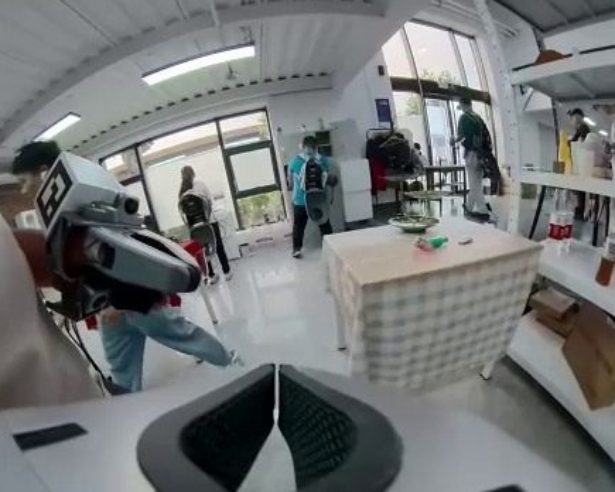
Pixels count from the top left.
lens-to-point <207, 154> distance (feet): 12
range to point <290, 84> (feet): 11
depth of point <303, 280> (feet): 8
